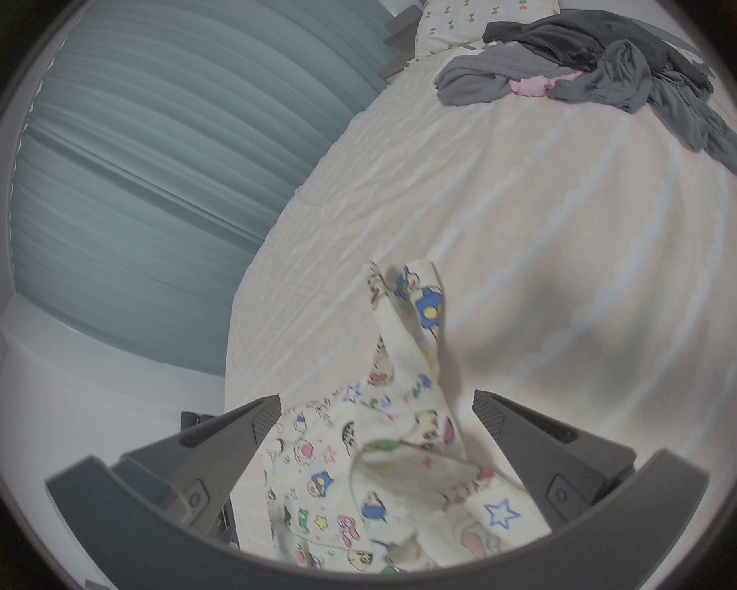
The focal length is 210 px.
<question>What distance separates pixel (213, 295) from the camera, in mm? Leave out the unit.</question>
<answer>1339</answer>
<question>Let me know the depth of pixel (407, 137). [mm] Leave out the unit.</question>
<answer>378</answer>
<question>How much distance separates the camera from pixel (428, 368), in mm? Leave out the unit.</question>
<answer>142</answer>
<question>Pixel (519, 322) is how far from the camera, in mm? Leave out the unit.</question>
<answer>144</answer>
